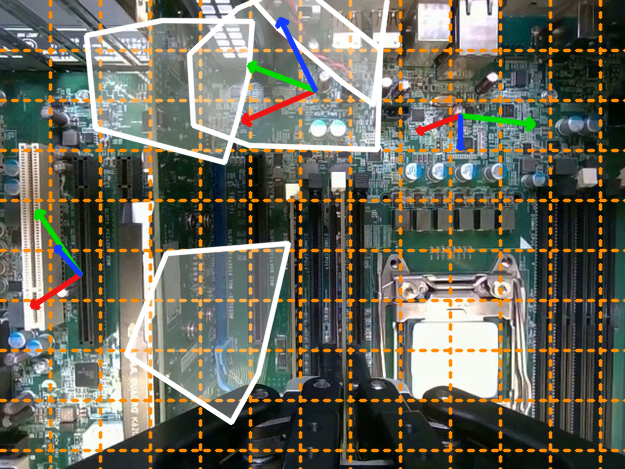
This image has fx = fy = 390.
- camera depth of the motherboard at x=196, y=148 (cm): 15.5
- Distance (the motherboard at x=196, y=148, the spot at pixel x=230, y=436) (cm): 10.9
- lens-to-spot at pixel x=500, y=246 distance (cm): 19.1
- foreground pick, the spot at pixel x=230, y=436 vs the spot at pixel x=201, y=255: spot at pixel x=230, y=436
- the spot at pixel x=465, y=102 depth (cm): 18.9
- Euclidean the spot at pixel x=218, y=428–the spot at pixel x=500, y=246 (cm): 16.1
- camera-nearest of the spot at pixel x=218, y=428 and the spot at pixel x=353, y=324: spot at pixel x=218, y=428
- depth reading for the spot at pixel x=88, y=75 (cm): 18.6
